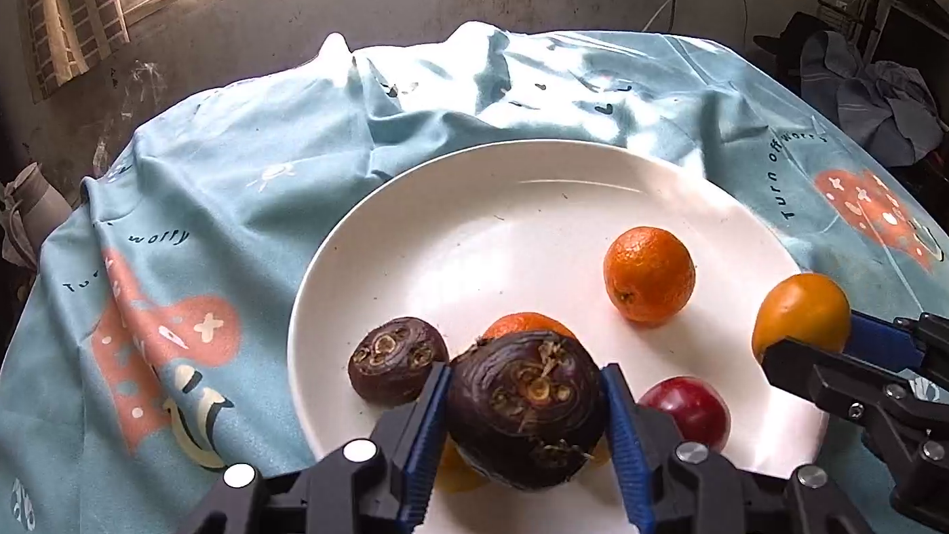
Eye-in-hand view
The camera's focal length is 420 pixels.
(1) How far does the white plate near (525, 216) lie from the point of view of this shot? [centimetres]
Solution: Estimated at 25 centimetres.
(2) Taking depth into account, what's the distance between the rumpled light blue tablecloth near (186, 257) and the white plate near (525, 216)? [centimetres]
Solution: It's about 22 centimetres.
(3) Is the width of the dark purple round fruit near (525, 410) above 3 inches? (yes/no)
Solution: No
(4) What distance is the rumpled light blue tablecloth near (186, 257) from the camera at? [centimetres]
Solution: It's 20 centimetres away.
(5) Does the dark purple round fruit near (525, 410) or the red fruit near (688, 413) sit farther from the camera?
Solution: Probably the red fruit.
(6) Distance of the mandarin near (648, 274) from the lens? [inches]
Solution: Somewhere near 7 inches.
